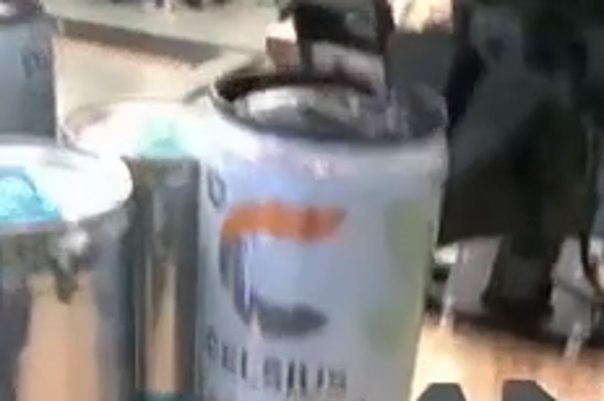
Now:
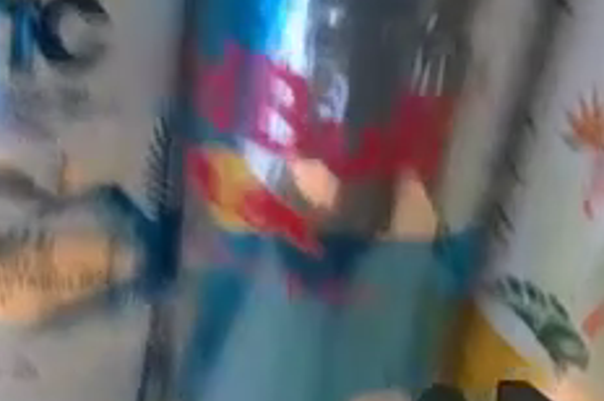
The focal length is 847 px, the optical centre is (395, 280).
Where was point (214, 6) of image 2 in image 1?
out of view
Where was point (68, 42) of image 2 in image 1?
out of view
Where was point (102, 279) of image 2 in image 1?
out of view
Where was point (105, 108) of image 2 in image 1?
out of view
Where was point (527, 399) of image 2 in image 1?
on the gripper
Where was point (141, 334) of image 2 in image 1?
out of view
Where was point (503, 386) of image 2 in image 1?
on the gripper
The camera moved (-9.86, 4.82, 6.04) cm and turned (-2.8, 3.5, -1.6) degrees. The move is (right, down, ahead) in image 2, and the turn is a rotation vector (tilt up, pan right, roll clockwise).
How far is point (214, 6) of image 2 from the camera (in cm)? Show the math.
In image 1: out of view, so can't triangulate
Depth ≈ 12.7 cm
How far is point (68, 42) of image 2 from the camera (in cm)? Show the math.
In image 1: out of view, so can't triangulate
Depth ≈ 12.4 cm
